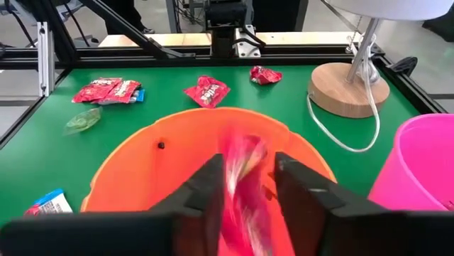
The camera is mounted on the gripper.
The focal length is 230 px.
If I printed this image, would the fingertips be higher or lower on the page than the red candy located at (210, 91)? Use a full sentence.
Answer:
In the image, the fingertips appear lower than the red candy located at (210, 91).
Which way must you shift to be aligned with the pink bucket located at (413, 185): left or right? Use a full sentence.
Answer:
To bring the tool in line with the pink bucket located at (413, 185), nudge it right.
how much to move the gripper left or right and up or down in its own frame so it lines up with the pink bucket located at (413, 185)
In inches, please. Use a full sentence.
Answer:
It's 5.7 inches to the right and 2.2 inches down in the gripper's frame.
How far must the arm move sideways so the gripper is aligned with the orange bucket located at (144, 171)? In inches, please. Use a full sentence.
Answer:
For the fingers to line up with the orange bucket located at (144, 171), the hand should shift 3.4 inches to the left.
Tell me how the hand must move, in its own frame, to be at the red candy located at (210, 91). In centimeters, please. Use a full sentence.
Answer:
Move the gripper 4.1 centimeters to the left, 3.7 centimeters down and 33.7 centimeters forward.
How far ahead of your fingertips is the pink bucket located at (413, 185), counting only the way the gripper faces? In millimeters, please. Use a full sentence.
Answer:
The fingertips would draw level with the pink bucket located at (413, 185) after a forward move of 64 millimeters.
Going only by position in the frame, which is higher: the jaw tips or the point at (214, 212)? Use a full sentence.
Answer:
In the frame, the jaw tips appear higher than the point at (214, 212).
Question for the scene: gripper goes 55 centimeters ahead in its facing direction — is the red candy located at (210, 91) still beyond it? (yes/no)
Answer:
No.
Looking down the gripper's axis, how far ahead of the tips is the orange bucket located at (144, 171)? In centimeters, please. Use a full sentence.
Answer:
Only counting the approach direction, the orange bucket located at (144, 171) is forward of the fingertip plane by 8.8 centimeters.
